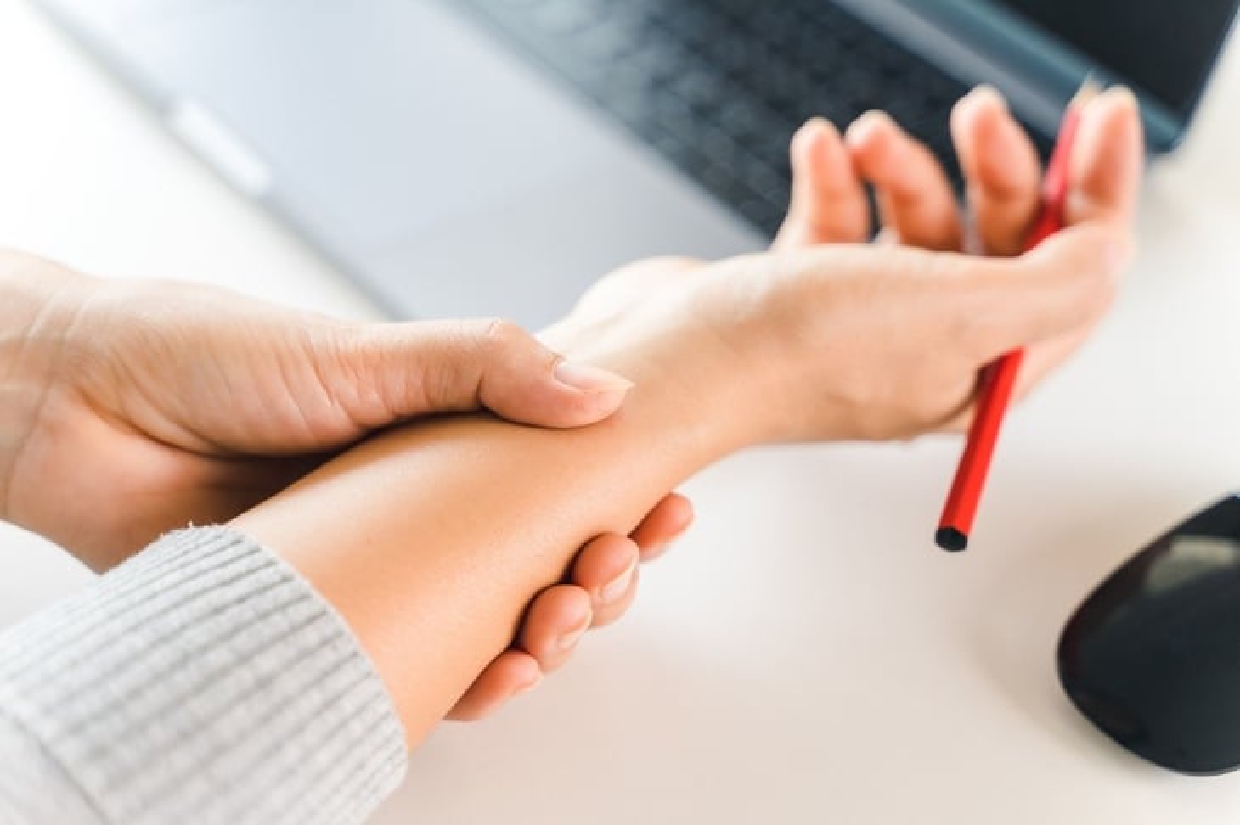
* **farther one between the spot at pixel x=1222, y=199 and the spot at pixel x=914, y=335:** the spot at pixel x=1222, y=199
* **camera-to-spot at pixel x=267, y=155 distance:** 22.8 in
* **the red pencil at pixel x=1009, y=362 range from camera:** 20.7 in
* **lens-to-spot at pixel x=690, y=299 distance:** 20.7 in
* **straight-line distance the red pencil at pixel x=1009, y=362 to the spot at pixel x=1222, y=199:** 5.2 in
